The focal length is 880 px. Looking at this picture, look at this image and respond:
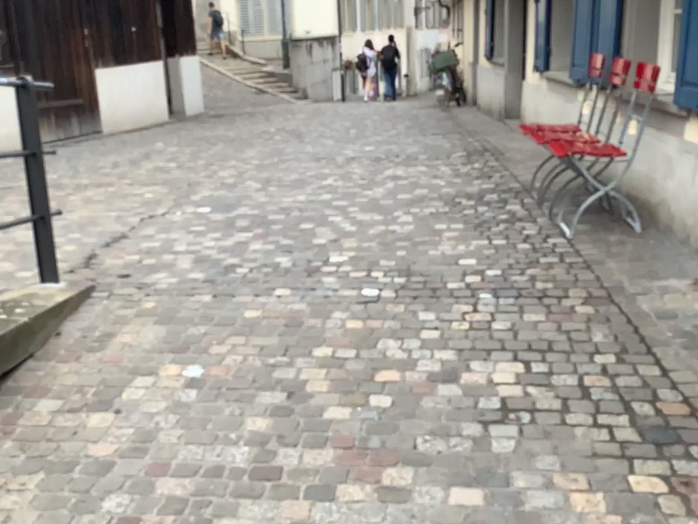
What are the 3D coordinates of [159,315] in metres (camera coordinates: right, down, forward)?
(-0.87, 0.24, 4.01)

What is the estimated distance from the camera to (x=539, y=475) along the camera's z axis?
2615 millimetres

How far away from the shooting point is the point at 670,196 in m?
4.66

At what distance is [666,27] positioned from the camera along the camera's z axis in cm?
468

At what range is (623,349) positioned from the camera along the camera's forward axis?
11.4 feet

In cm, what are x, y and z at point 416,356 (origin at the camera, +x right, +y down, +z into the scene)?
(27, 38, 348)

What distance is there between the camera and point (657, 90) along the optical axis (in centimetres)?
480

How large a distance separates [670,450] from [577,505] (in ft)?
1.47

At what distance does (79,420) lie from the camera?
3022 millimetres

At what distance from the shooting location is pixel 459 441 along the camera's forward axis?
2822mm

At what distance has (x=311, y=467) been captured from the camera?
269 cm

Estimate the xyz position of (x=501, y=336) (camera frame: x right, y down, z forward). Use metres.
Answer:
(0.63, 0.31, 3.66)

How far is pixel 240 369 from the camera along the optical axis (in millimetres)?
3403

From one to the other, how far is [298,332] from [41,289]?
128cm

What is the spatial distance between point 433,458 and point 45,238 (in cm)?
242
